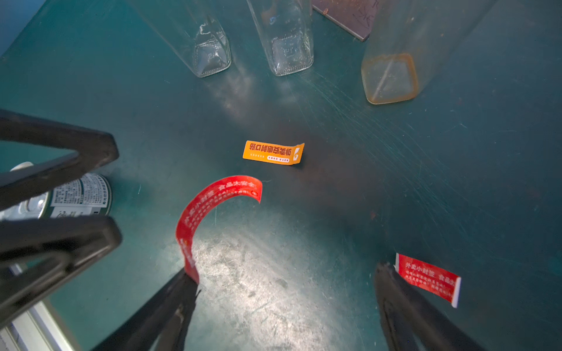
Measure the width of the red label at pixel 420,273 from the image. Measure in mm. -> roughly 21 millimeters
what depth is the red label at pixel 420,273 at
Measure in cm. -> roughly 17.5 centimeters
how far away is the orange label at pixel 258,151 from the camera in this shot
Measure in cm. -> roughly 23.4 centimeters
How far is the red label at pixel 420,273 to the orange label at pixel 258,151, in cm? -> roughly 19.3 centimeters
